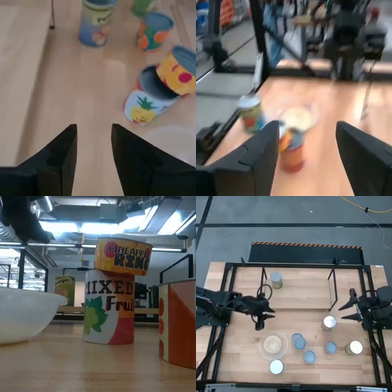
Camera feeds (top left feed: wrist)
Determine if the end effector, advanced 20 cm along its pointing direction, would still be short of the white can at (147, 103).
no

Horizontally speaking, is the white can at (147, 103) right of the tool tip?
yes

